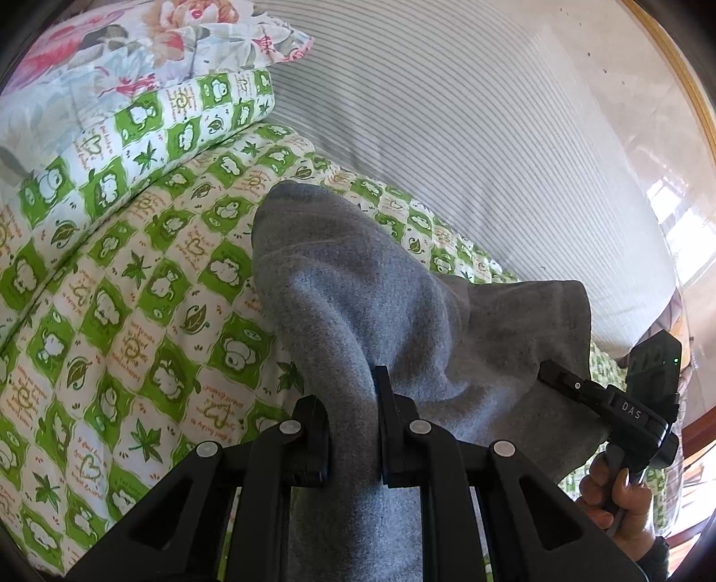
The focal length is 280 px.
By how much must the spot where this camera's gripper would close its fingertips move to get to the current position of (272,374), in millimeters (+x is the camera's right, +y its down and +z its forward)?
(-56, 15, 48)

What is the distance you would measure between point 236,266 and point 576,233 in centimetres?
53.4

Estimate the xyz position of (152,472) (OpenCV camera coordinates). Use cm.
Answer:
(-12.3, 10.4, 10.9)

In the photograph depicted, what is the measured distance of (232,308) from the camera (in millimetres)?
186

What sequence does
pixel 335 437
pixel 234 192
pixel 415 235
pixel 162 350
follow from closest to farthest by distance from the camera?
pixel 335 437, pixel 162 350, pixel 234 192, pixel 415 235

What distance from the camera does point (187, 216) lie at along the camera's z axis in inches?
7.89

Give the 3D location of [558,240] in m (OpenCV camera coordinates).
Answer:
(0.368, -0.110, 0.389)

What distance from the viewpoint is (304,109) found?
0.33 metres

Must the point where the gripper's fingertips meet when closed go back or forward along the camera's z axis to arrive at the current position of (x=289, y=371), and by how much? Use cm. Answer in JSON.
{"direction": "forward", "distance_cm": 5.3}

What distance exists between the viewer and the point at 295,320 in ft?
0.34

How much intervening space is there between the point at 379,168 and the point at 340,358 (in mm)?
350

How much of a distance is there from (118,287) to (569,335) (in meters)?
0.35

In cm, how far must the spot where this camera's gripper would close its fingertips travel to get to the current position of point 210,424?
10.1

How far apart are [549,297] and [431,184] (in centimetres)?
26.1

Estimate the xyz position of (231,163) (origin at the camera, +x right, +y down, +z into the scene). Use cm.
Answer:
(-13.1, -14.6, 24.5)

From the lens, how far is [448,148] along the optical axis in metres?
0.33

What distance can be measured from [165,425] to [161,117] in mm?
242

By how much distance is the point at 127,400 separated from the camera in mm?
122

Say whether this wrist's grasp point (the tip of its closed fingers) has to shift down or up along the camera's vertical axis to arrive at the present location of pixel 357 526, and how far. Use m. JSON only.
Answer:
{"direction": "down", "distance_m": 0.033}

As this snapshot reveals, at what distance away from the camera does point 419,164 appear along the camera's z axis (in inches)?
14.07

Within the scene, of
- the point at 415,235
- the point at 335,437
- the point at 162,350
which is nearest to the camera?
the point at 335,437

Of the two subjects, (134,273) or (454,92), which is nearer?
(134,273)

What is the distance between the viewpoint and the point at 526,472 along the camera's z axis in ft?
0.17

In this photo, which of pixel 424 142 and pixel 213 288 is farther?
pixel 424 142

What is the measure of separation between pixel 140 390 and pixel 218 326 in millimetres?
74

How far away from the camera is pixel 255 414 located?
0.530 ft

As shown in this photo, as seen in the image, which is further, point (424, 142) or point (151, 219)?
point (424, 142)
